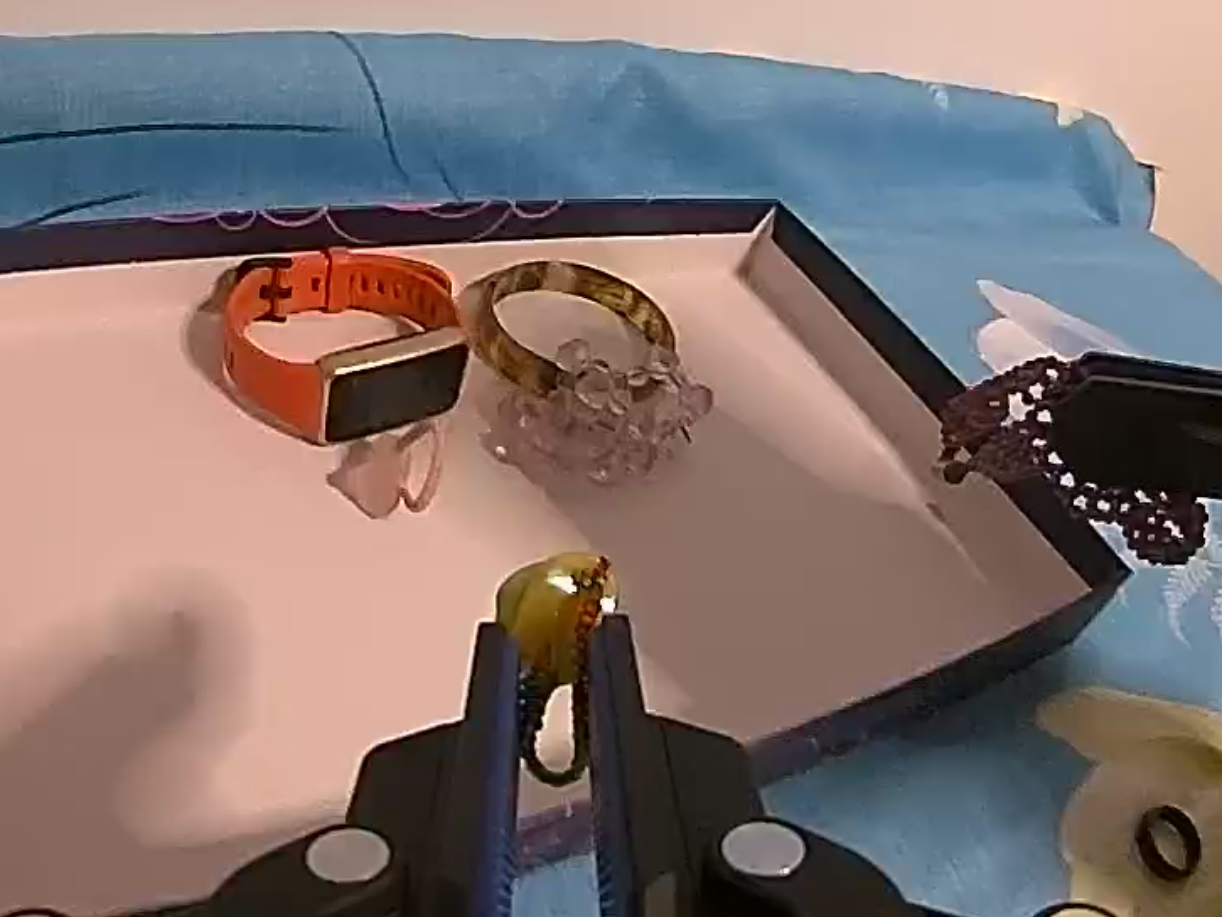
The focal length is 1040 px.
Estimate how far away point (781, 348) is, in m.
0.346
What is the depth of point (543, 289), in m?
0.335
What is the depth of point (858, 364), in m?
0.334
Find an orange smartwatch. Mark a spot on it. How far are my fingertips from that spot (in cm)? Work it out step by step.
Where the fingertips would meet: pixel (540, 657), depth ≈ 13.1 cm
Orange smartwatch: pixel (388, 385), depth ≈ 25.4 cm
Forward = object depth - fingertip depth = 25.4 - 13.1 = 12.3 cm
Right of the fingertips ≈ -3.8 cm
Down from the fingertips ≈ -3.5 cm
Distance = sqrt(forward^2 + right^2 + down^2) = sqrt(12.3^2 + (-3.8)^2 + (-3.5)^2) = 13.3 cm
